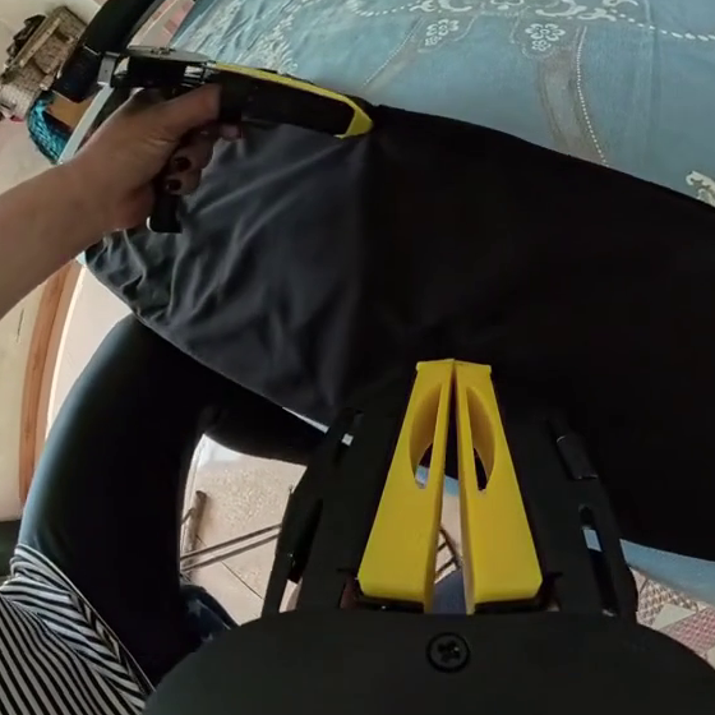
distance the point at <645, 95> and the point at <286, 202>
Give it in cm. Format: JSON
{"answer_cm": 30.1}

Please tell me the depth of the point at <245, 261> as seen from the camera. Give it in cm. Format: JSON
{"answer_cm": 29.2}

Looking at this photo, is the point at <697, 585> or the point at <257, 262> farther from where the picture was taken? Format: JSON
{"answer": "point at <257, 262>"}

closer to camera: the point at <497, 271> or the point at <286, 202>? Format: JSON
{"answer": "point at <497, 271>"}

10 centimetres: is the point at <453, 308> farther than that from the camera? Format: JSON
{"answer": true}

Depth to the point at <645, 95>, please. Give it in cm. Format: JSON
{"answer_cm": 16.8}

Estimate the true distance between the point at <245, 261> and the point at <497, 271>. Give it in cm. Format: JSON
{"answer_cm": 20.2}

